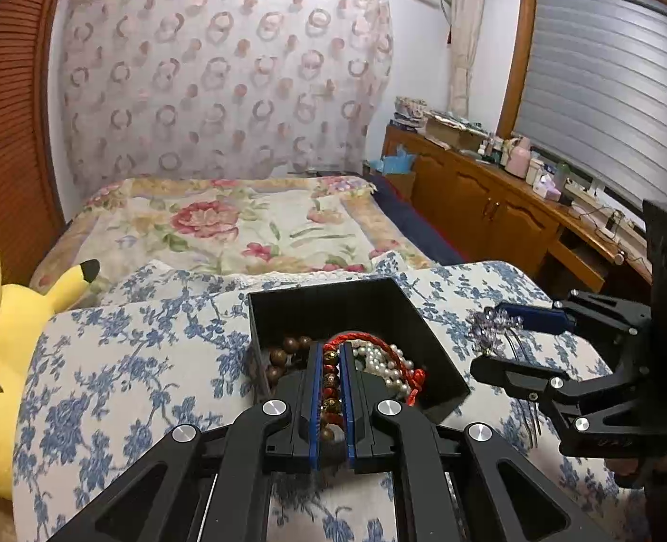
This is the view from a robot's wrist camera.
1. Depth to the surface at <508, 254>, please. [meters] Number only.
1.298
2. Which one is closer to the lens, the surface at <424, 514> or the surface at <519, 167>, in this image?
surface at <424, 514>
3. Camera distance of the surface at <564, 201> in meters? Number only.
1.191
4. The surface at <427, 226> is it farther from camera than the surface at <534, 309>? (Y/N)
Y
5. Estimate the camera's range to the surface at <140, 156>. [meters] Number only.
1.517
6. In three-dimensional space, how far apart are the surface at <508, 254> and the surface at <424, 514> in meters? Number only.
1.534
